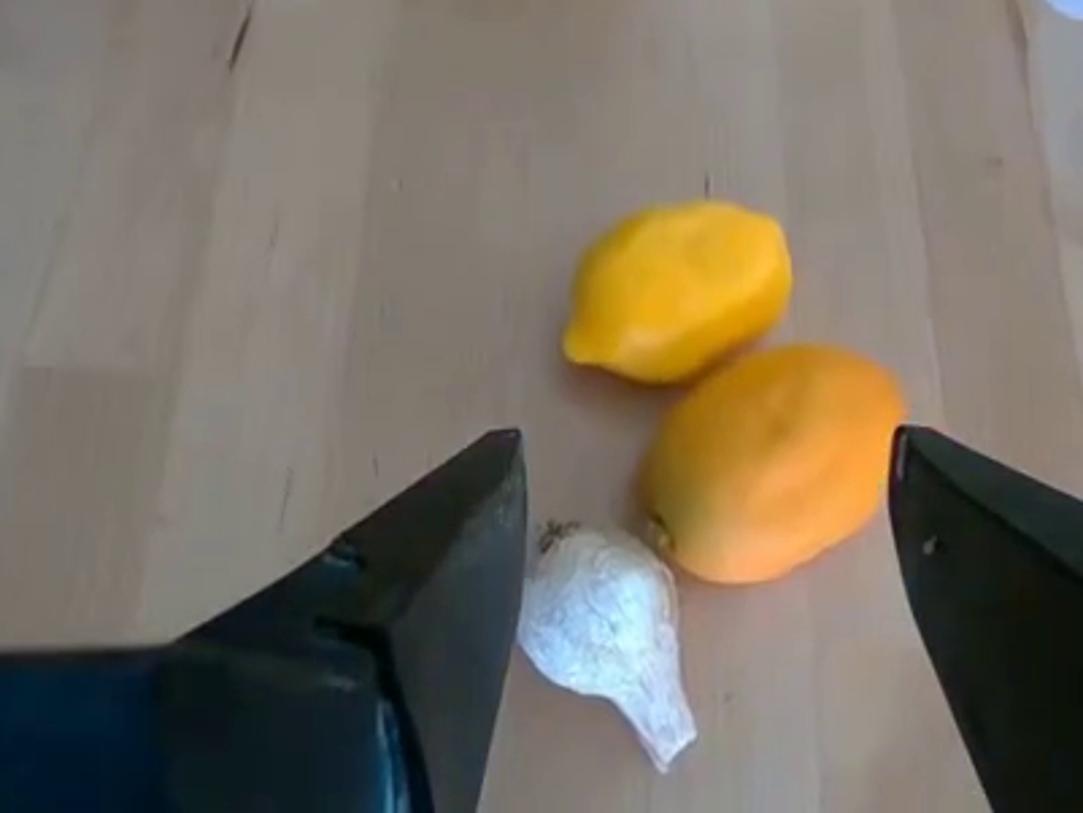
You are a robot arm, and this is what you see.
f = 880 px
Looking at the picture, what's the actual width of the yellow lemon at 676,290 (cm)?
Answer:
6.0 cm.
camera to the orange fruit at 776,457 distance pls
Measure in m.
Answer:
0.213 m.
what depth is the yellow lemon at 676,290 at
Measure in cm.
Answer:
23.7 cm.
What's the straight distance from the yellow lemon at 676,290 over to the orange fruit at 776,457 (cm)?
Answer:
5.3 cm.
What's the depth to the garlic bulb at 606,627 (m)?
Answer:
0.210 m.
